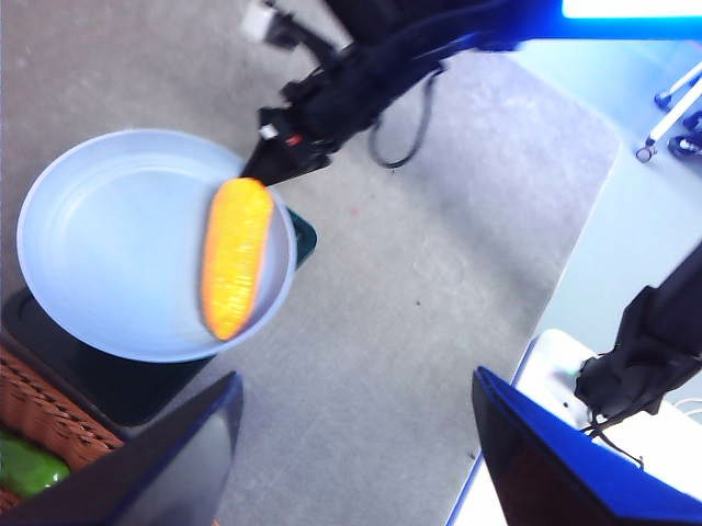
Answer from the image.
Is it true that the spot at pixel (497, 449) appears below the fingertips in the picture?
Yes.
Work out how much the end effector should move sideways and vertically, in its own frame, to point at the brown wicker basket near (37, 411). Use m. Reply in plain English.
The alignment correction needed for the brown wicker basket near (37, 411) in gripper coordinates is 0.231 meters left and 0.153 meters down.
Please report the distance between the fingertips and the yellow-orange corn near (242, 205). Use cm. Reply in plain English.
Straight-line range from the fingertips to the yellow-orange corn near (242, 205): 31.5 centimeters.
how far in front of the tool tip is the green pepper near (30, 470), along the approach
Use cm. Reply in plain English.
Projected onto the approach axis, the distance from the fingertips to the green pepper near (30, 470) comes to 16.7 centimeters.
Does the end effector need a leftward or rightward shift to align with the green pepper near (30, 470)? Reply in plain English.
To reach the green pepper near (30, 470), the hand has to go left.
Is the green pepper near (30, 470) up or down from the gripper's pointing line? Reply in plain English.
To aim directly at the green pepper near (30, 470), the end effector must shift, in its own frame, down.
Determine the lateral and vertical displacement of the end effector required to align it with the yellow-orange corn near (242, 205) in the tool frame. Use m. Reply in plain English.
To center the yellow-orange corn near (242, 205) on the tool axis, the gripper moves 0.097 meters left and 0.028 meters down.
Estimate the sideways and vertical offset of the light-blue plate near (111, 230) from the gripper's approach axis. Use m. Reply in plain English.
The in-plane displacement from the gripper axis to the light-blue plate near (111, 230) amounts to 0.210 meters left and 0.051 meters down.
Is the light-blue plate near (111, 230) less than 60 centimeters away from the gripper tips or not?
yes
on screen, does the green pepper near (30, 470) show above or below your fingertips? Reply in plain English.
The green pepper near (30, 470) appears below the fingertips in the image.
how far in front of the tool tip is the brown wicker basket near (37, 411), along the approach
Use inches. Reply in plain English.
The approach-axis offset between the TCP and the brown wicker basket near (37, 411) is 7.6 inches.
